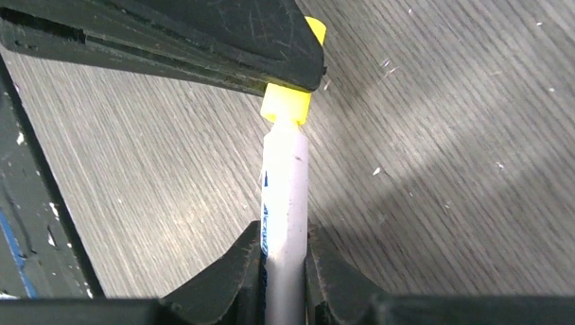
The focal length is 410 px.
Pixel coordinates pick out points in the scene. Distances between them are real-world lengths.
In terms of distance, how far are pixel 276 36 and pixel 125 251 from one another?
15.8cm

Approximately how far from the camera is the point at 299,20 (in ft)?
0.355

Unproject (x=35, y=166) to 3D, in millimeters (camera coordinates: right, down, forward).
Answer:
(-159, 3, 257)

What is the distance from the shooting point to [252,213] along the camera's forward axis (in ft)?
0.542

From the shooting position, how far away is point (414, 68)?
12.8 cm

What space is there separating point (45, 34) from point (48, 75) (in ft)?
0.555

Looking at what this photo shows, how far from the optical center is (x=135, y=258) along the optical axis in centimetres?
20.8

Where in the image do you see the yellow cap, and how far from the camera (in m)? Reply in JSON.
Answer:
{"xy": [286, 104], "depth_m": 0.111}

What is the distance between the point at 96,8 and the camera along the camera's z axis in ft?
0.268

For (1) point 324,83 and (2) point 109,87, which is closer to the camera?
(1) point 324,83

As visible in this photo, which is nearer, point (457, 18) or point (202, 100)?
point (457, 18)

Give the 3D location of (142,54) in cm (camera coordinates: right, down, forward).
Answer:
(-3.7, -2.7, 10.4)

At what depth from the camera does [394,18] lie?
13.1 centimetres

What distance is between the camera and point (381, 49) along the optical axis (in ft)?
0.438

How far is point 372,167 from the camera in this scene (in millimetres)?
137

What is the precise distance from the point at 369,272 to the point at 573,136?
72mm

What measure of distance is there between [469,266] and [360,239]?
35 millimetres

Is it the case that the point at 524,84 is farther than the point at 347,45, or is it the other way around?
the point at 347,45

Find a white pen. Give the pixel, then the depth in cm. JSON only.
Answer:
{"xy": [285, 196], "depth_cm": 10.4}
